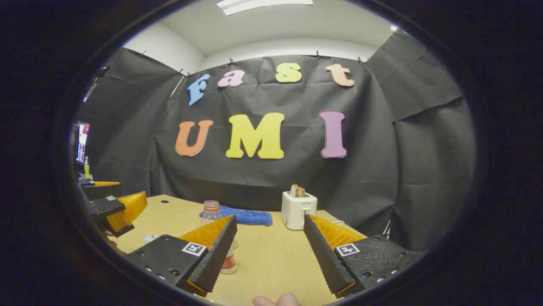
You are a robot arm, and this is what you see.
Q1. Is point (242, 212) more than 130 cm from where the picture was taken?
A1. No

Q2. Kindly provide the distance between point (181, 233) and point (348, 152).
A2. 90.4 cm

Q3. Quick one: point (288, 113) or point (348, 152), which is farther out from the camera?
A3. Point (288, 113)

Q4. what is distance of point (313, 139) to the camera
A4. 72.4 cm

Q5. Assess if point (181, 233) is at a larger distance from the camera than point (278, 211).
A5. No

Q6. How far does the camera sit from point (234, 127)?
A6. 80.7 cm

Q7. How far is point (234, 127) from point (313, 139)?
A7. 48.0 cm

